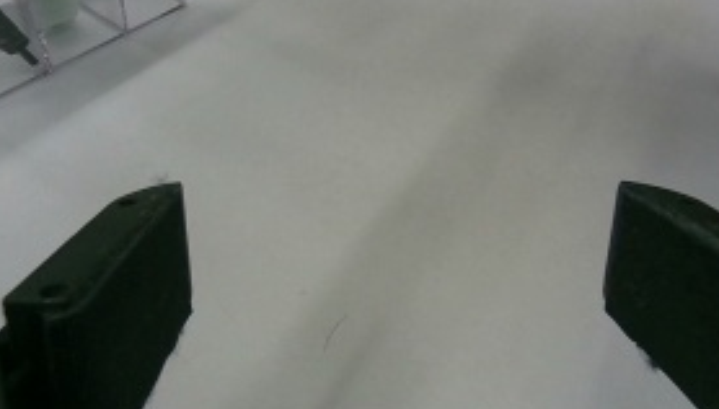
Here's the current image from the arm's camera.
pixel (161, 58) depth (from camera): 26 centimeters.
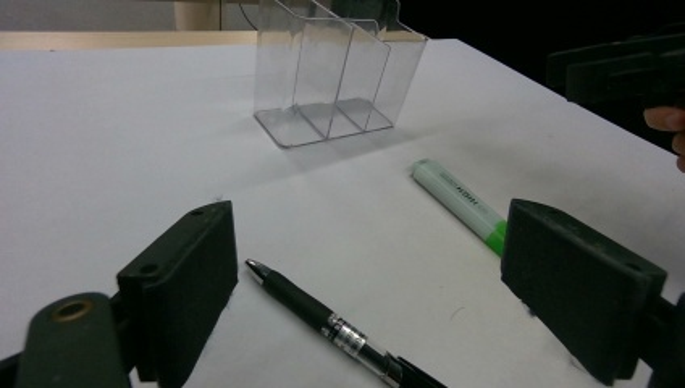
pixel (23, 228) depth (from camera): 18 centimeters.
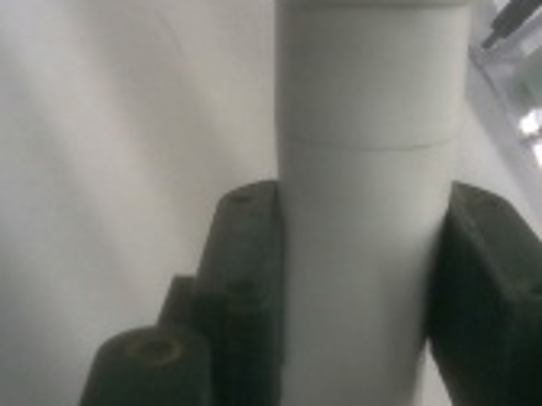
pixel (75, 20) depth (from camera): 18 centimeters.
